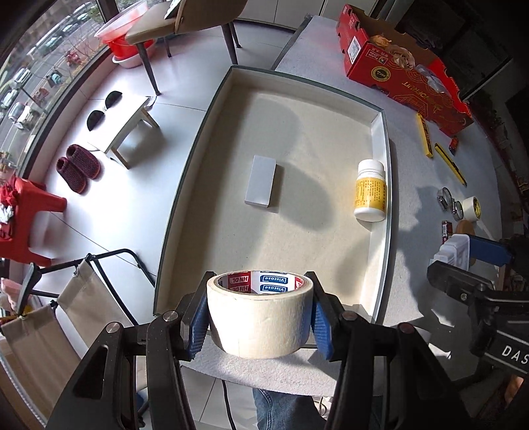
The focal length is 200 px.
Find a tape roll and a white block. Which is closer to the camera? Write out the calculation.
Tape roll: pixel (260, 311), depth ≈ 6.9 cm
White block: pixel (263, 166), depth ≈ 18.7 cm
Depths: 6.9 < 18.7
Closer: tape roll
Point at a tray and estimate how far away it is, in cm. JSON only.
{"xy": [316, 129], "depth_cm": 21.2}
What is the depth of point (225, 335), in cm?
7.3
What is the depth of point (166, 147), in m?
0.734
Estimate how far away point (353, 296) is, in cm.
18.9
